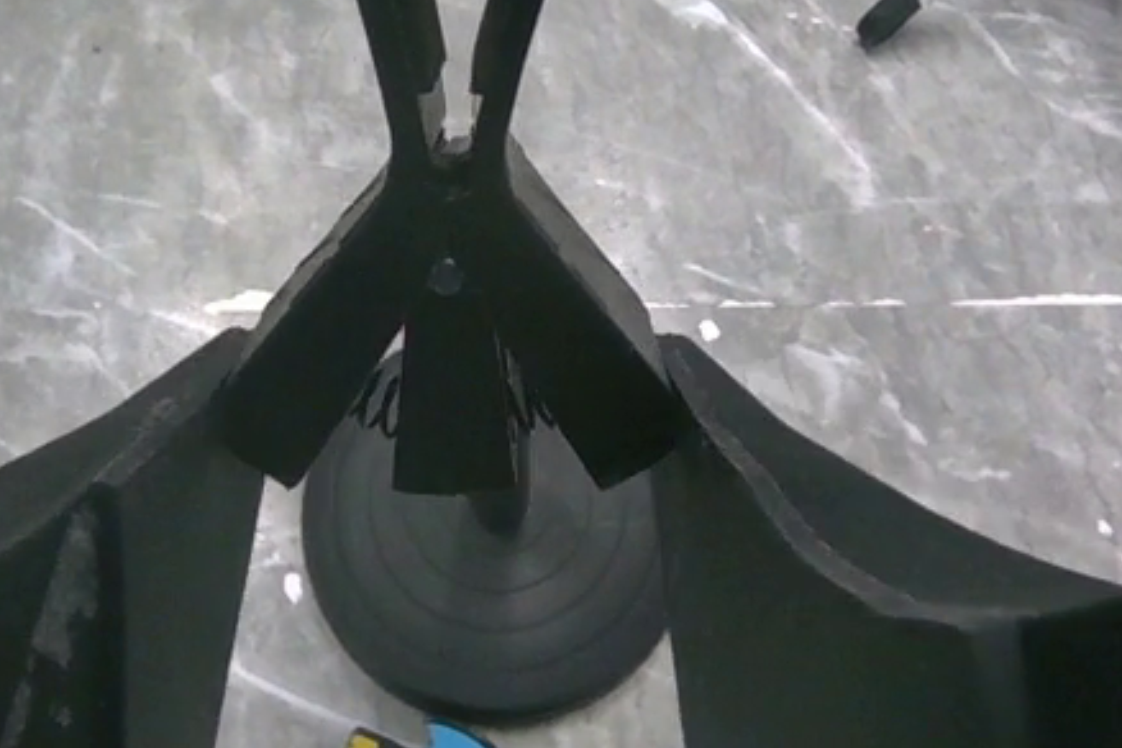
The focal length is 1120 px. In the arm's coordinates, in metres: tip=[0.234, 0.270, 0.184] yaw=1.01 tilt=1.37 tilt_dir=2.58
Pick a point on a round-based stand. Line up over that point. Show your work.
Round-based stand: at (495, 610)
Spot straight below the gripper: (453, 360)
Gap right in the image ≈ 0.001 m
Gap up in the image ≈ -0.006 m
Image right, in the arm's axes = (cos(yaw), sin(yaw)) = (cos(1.01), sin(1.01)) = (0.532, 0.847)
Image up, in the arm's axes = (-sin(yaw), cos(yaw)) = (-0.847, 0.532)
Move = gap right × image right + gap up × image up = 0.001 × (0.532, 0.847) + (-0.006) × (-0.847, 0.532) = (0.006, -0.002) m
Target = tip + move = (0.234, 0.270) + (0.006, -0.002) = (0.240, 0.268) m
Distance to move = √(0.006² + (-0.002)²) = 0.006 m
Lined up before the move (within 0.02 m)? 0.006 < 0.02, so yes
